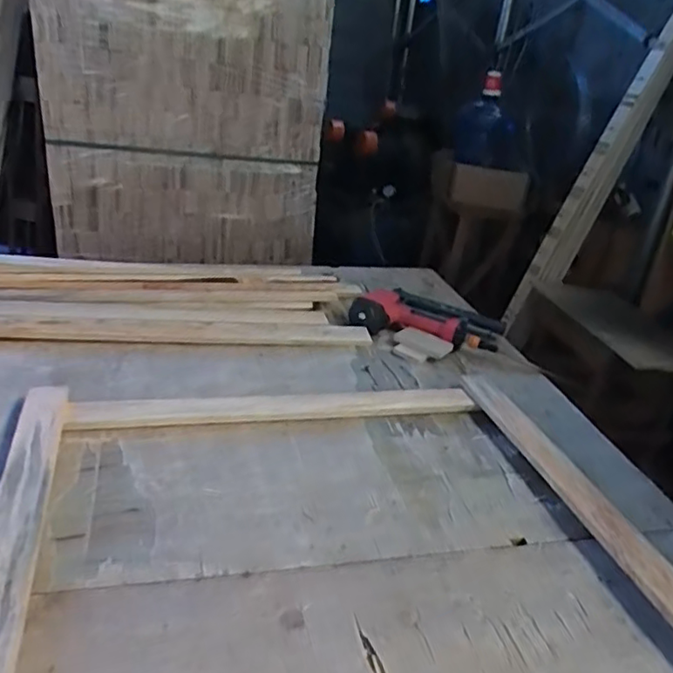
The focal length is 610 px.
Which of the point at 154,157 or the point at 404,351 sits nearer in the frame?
the point at 404,351

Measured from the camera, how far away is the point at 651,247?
82.64 inches

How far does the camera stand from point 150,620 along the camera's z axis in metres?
0.674

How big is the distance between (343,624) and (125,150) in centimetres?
158.6

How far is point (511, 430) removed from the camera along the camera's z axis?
1.089m

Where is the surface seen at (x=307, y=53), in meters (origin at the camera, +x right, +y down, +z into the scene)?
(-0.105, -1.014, 2.199)

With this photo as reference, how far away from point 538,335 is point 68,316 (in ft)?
4.961

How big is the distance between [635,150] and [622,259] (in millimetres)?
375

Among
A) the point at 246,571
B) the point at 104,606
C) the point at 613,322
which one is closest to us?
the point at 104,606

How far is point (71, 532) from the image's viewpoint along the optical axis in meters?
0.764

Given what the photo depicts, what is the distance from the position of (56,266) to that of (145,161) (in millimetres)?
708

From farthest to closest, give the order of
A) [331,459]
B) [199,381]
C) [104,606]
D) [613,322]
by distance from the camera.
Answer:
[613,322], [199,381], [331,459], [104,606]

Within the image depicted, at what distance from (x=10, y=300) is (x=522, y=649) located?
1.043m

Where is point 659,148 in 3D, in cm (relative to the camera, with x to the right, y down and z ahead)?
(109.0, -63.4, 207.0)

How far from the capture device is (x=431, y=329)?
4.436ft

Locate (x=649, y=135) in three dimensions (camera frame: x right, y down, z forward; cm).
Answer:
(105.5, -67.7, 206.6)

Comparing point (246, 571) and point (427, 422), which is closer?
point (246, 571)

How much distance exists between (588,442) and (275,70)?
172.3 cm

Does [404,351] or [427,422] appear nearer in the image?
[427,422]

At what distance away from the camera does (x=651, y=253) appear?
2094 millimetres

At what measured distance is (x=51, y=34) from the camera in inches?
65.29

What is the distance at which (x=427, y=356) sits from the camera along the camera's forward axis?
1.309 m

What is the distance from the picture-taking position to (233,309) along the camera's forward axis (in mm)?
1314
